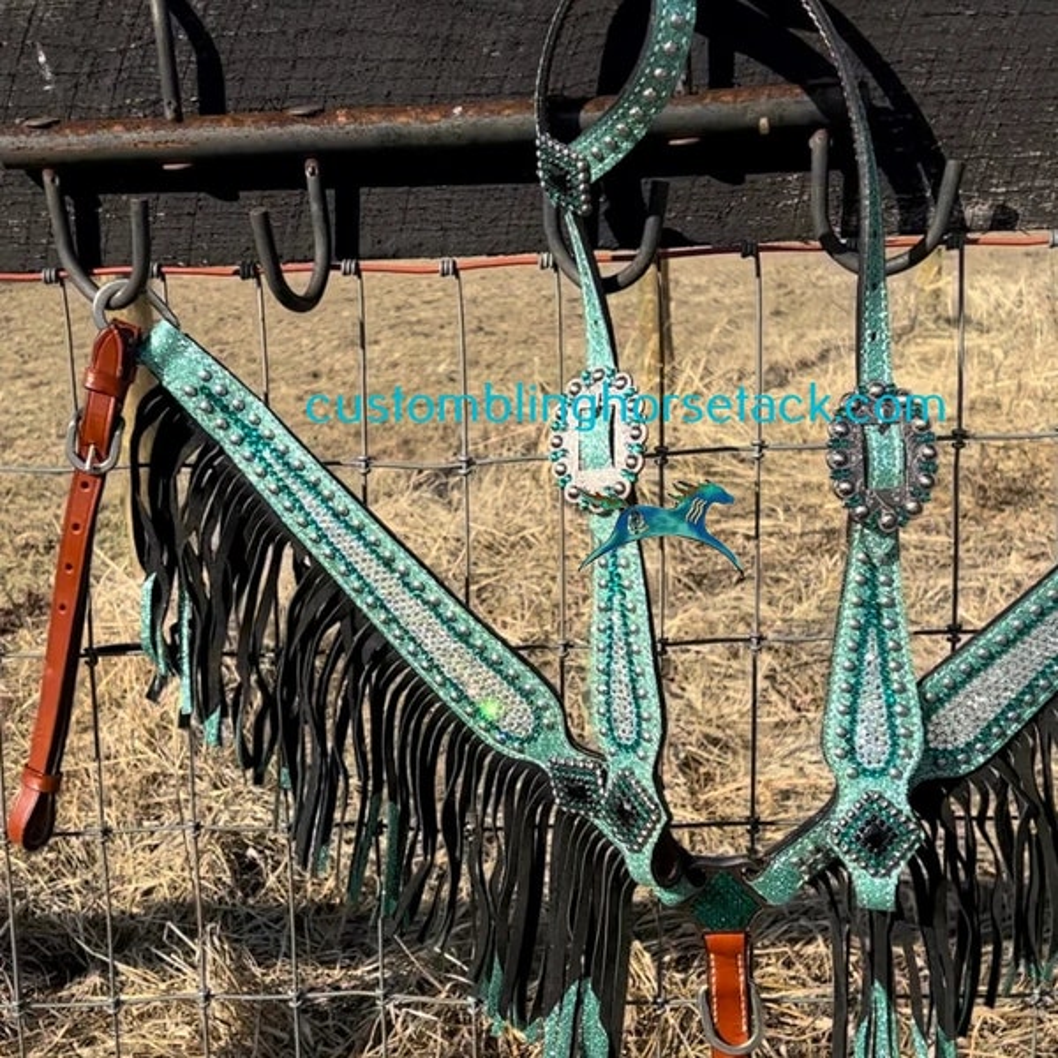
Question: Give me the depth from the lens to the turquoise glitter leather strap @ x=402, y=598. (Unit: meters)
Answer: 1.19

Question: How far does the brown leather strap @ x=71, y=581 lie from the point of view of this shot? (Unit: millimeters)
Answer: 1204

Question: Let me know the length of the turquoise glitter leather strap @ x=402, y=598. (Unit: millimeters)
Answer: 390

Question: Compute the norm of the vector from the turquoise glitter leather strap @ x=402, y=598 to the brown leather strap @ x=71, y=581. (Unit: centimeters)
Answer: 17

